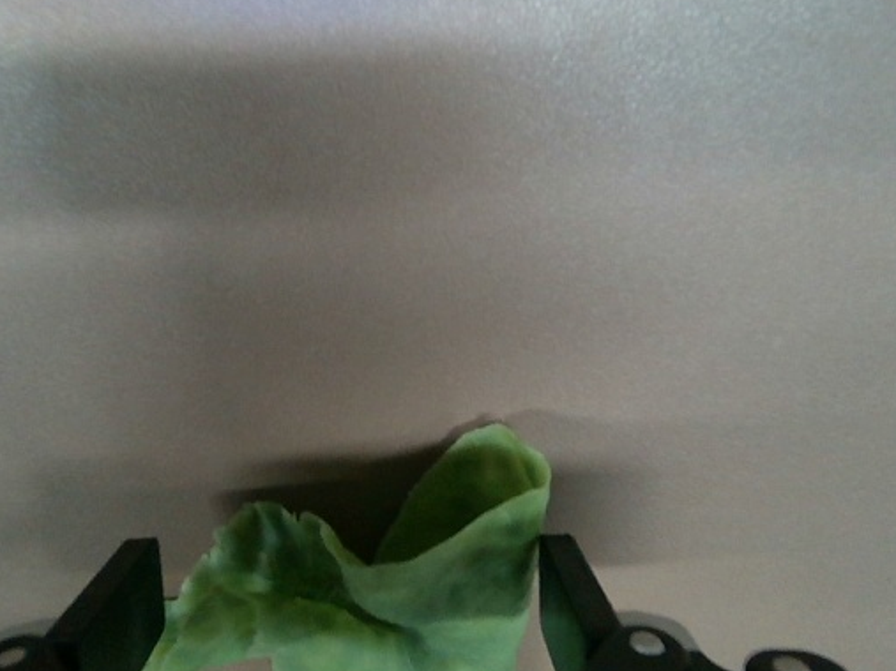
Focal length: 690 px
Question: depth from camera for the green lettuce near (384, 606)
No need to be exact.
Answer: approximately 13 cm

